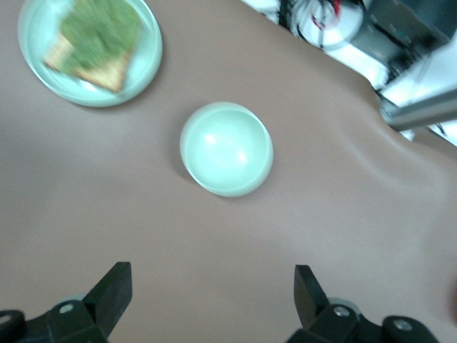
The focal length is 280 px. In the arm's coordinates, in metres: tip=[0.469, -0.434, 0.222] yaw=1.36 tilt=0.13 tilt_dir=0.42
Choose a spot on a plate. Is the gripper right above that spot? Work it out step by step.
Plate: at (153, 50)
Spot straight below the gripper: (211, 191)
Gap right in the image ~ -0.065 m
Gap up in the image ~ 0.181 m
Image right, in the arm's axes = (cos(yaw), sin(yaw)) = (cos(1.36), sin(1.36)) = (0.209, 0.978)
Image up, in the arm's axes = (-sin(yaw), cos(yaw)) = (-0.978, 0.209)
Move = gap right * image right + gap up * image up = -0.065 * (0.209, 0.978) + 0.181 * (-0.978, 0.209) = (-0.191, -0.026) m
New position = tip + move = (0.469, -0.434) + (-0.191, -0.026) = (0.278, -0.460) m
Length of the move = sqrt((-0.191)**2 + (-0.026)**2) = 0.193 m
Lined up (within 0.02 m)? 0.193 >= 0.02, so no
